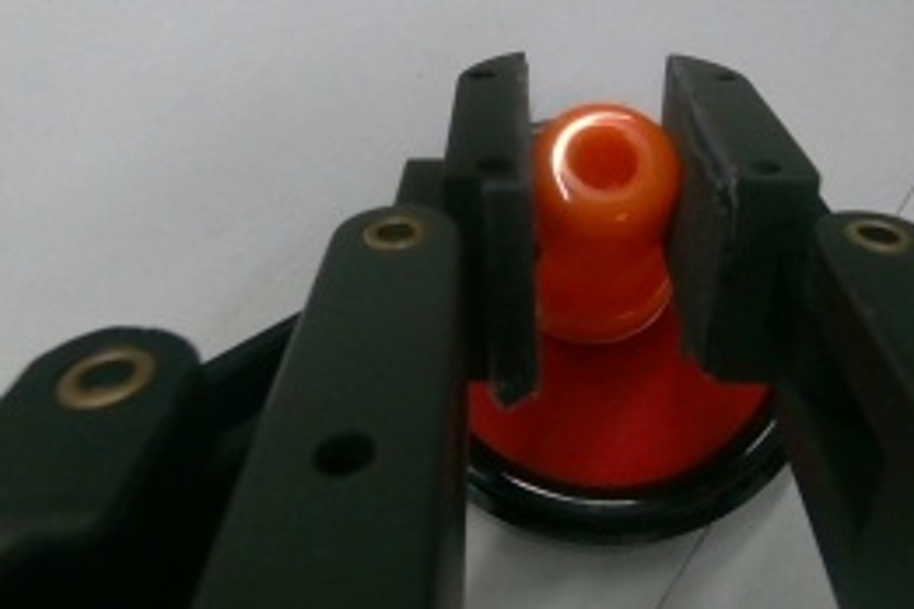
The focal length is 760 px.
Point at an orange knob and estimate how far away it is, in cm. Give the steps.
Location: (607, 173)
Opposite edges: (605, 106), (605, 341)
Size in the image = 341 - 106 = 235 px
Actual size: about 3.2 cm
Depth = focal length * actual size / size in the image = 760 * 3.2 / 235 = 10.3 cm
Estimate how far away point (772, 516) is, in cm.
11.1
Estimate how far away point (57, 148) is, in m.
0.144
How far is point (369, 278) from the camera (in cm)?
6.6
